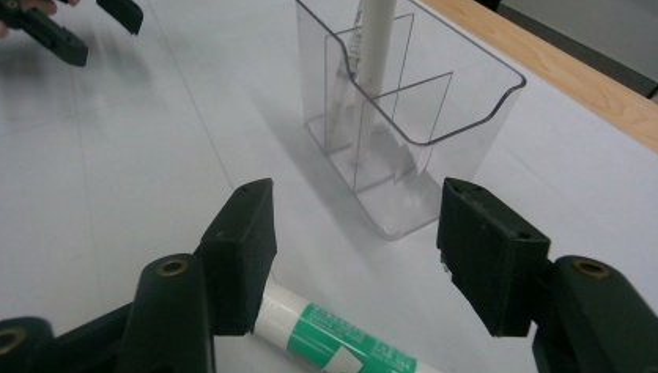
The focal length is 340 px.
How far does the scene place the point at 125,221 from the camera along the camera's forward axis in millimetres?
221

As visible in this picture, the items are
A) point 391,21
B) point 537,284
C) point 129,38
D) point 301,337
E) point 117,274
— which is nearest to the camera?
point 537,284

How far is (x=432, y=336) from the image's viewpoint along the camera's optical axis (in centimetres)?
18.1

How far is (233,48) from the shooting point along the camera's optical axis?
350 mm

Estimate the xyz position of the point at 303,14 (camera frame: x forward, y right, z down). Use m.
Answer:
(0.198, -0.015, -0.100)

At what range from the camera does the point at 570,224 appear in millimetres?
223

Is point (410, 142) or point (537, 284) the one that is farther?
point (410, 142)

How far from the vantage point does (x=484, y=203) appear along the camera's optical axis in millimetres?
84

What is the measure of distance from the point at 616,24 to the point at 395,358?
173.0 centimetres

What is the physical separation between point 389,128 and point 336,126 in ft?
0.210

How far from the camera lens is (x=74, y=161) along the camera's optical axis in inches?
9.93

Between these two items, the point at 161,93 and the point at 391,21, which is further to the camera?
the point at 161,93

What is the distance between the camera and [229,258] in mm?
71

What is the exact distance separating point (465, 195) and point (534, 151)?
8.53 inches

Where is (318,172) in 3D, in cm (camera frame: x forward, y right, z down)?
(24.9, -0.7, -1.0)

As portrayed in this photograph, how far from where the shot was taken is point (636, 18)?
125.9 centimetres

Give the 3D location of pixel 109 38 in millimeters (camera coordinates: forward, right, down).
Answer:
(357, -233, -157)

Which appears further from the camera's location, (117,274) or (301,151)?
(301,151)

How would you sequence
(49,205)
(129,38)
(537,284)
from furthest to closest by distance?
(129,38) > (49,205) > (537,284)

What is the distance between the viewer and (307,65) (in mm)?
224

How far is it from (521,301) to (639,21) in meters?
1.735

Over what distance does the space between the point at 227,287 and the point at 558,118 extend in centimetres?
31.5

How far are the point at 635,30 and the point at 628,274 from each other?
5.167ft
